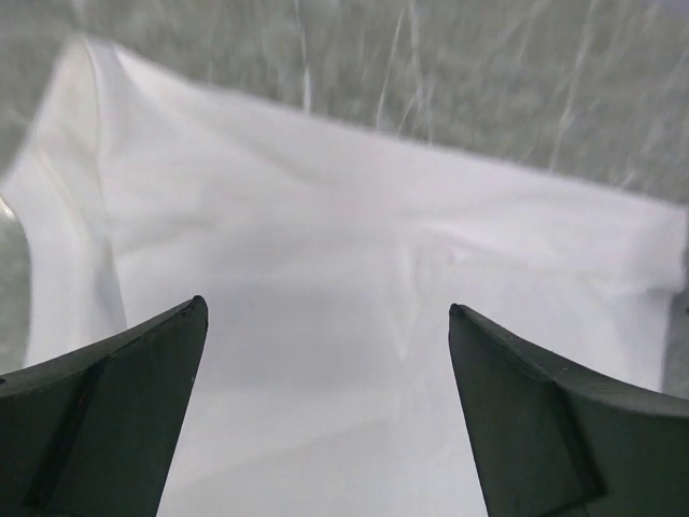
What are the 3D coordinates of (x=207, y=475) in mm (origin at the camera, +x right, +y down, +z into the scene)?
(-93, 147, 288)

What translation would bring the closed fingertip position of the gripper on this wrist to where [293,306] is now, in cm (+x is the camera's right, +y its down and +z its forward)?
(-3.0, 1.5, 15.7)

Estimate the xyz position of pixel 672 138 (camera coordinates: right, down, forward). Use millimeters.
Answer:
(393, -146, 497)

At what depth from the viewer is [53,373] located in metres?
0.08

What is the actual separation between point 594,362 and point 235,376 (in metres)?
0.39

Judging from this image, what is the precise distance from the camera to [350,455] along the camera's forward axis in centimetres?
33.5

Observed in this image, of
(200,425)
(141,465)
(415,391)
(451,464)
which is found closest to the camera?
(141,465)

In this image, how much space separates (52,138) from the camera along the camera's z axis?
0.24 meters

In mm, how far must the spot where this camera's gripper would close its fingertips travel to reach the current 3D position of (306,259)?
162

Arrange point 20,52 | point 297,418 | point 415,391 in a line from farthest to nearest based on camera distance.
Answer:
point 415,391 → point 297,418 → point 20,52

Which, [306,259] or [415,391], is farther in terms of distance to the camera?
[415,391]

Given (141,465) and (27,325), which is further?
(27,325)

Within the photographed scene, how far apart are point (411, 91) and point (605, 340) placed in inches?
13.77

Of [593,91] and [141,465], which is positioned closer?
[141,465]

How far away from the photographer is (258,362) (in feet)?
0.98

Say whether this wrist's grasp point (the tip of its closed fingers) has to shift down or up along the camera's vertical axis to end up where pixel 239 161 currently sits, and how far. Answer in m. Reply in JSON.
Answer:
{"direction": "up", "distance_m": 0.085}

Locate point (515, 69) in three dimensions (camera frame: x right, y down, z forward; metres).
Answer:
(0.159, -0.177, 0.385)

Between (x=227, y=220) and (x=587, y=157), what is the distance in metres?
0.37

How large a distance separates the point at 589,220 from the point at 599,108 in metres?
0.12

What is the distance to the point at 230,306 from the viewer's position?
0.944 feet

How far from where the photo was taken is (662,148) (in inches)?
19.31

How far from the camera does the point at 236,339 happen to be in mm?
290

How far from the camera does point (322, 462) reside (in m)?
0.32

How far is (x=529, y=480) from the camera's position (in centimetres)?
8.5

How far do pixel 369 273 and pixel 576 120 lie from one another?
0.28 meters

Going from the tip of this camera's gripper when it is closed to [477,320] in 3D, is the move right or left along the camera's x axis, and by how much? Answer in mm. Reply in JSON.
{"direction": "right", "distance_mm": 46}

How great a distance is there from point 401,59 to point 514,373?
0.30 m
